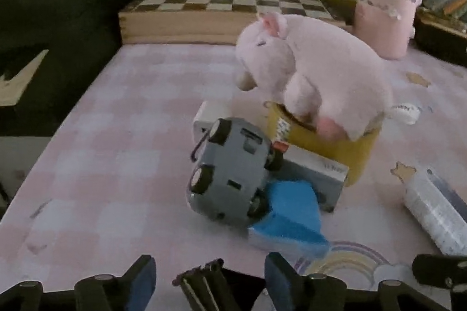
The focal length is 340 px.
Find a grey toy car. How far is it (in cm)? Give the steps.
Location: (228, 180)
Edges: (218, 220), (248, 122)
Apparent size = √((248 − 218)² + (220 − 122)²) = 102 px
True size ≈ 5.8 cm
Distance from the camera = focal length × true size / apparent size = 340 × 5.8 / 102 = 19.3 cm
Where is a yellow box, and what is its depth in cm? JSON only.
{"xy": [352, 154], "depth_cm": 20.6}
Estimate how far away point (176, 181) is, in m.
0.234
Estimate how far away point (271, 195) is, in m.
0.191
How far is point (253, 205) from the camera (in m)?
0.188
